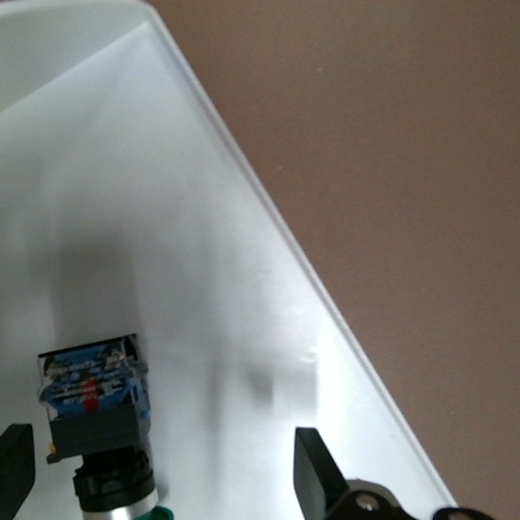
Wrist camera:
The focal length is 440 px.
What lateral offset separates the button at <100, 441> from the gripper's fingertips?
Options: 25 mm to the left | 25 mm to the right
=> 25 mm to the left
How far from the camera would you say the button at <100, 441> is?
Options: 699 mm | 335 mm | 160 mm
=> 160 mm
